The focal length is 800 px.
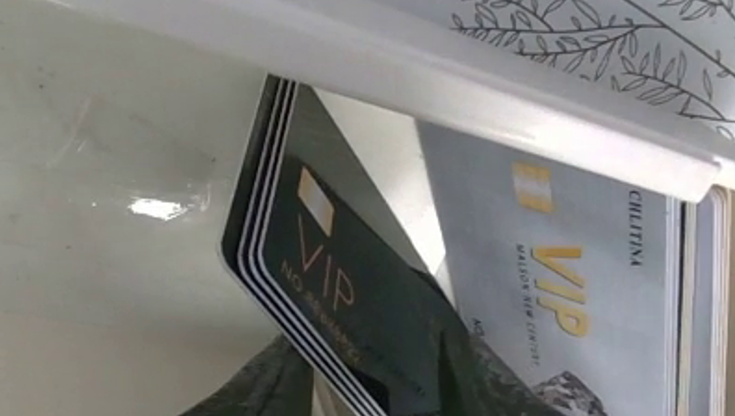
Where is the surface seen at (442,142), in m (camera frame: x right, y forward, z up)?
(0.016, 0.168, 0.014)

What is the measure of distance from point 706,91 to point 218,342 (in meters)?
0.131

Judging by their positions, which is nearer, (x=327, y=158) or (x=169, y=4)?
(x=169, y=4)

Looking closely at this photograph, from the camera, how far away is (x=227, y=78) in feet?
0.512

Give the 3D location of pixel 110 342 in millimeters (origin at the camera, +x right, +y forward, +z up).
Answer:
(-55, 172, -29)

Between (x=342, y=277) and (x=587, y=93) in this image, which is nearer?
(x=342, y=277)

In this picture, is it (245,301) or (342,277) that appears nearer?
(342,277)

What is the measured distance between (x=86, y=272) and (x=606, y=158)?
0.108 meters

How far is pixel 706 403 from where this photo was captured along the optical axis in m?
0.164

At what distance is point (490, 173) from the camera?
0.162 meters

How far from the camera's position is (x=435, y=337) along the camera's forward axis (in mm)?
164

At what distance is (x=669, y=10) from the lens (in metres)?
0.178

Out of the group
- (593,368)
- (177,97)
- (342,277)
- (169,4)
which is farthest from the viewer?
(593,368)

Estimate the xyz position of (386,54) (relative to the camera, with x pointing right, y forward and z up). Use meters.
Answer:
(0.002, 0.096, 0.018)

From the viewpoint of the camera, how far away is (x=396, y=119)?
0.555 ft

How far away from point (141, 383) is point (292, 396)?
0.222ft

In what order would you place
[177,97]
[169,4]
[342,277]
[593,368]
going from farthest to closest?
1. [593,368]
2. [177,97]
3. [342,277]
4. [169,4]

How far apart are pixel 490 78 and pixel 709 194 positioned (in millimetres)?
54

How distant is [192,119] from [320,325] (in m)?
0.057

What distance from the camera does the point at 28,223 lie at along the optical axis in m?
0.158

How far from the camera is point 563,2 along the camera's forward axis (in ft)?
0.559

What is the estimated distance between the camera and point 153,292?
174 millimetres

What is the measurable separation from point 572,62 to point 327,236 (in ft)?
0.258
